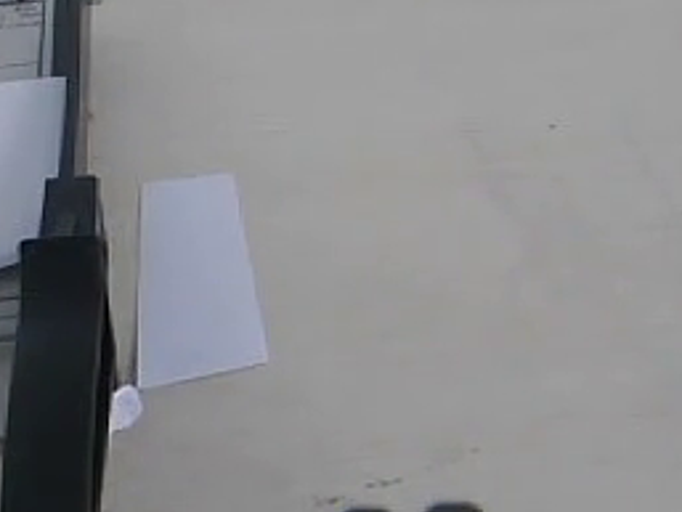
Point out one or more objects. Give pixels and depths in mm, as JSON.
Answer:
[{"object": "blade handle", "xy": [57, 420], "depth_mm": 282}]

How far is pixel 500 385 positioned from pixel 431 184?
0.106m

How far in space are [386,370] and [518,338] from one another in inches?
1.71

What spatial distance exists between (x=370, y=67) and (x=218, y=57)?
0.064 m

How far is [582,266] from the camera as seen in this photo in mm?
429

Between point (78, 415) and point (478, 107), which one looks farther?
point (478, 107)

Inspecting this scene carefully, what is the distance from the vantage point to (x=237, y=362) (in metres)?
0.399

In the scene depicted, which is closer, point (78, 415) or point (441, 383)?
point (78, 415)

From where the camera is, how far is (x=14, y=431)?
10.96 inches

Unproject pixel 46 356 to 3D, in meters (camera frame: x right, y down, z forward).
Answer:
(-0.066, 0.023, 0.299)

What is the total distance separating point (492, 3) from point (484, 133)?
109 millimetres

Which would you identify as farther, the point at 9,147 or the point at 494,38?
the point at 494,38

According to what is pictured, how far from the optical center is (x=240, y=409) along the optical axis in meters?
0.382

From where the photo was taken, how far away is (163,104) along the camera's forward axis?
1.703 ft

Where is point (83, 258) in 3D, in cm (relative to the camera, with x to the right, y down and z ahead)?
(-6.4, 0.1, 32.9)

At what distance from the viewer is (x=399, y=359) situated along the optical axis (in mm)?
397

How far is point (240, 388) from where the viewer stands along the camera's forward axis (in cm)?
38.9

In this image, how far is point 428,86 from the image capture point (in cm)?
52.6
